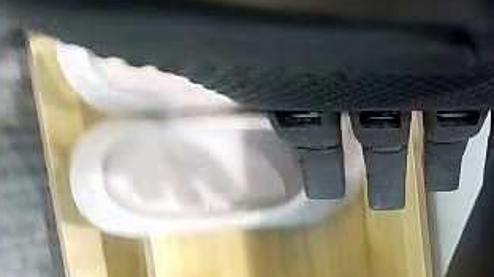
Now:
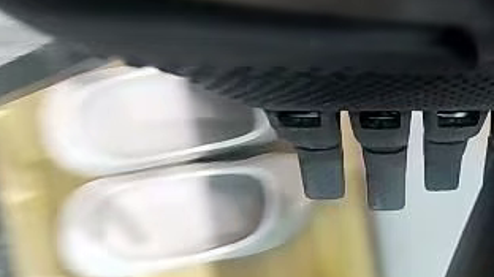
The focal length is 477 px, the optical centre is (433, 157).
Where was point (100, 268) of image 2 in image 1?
[112, 220]
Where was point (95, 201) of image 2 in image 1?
[109, 145]
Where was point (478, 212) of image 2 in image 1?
on the gripper
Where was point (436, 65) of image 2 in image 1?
on the gripper
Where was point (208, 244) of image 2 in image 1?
[239, 208]
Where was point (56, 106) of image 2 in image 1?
hidden
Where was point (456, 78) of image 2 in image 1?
on the gripper
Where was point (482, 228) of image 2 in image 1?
on the gripper
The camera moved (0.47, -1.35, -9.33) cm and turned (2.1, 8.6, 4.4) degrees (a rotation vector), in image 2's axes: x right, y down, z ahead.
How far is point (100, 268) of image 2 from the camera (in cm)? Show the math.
Match in image 1: (112, 220)
Lens distortion: small
Corrected for the turn = (112, 220) rotated by (-2.1, -8.6, -4.4) degrees = (0, 278)
Parallax in x = 0 - 100 = -100 px
Pixels from centre = 0 - 433 = -433 px
Depth = (focal length * move right - pixels from centre * move ahead) / parallax = (477 * 0.47 - (-433) * (-9.33)) / (-100) = (224.19 - 4039.89) / (-100) = -3815.7 / (-100) = 38.2 cm
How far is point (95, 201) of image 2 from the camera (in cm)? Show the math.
Match in image 1: (109, 145)
Lens distortion: small
Corrected for the turn = (109, 145) rotated by (-2.1, -8.6, -4.4) degrees = (-8, 193)
Parallax in x = -8 - 95 = -103 px
Pixels from centre = -8 - 433 = -441 px
Depth = (focal length * move right - pixels from centre * move ahead) / parallax = (477 * 0.47 - (-441) * (-9.33)) / (-103) = (224.19 - 4114.53) / (-103) = -3890.34 / (-103) = 37.8 cm
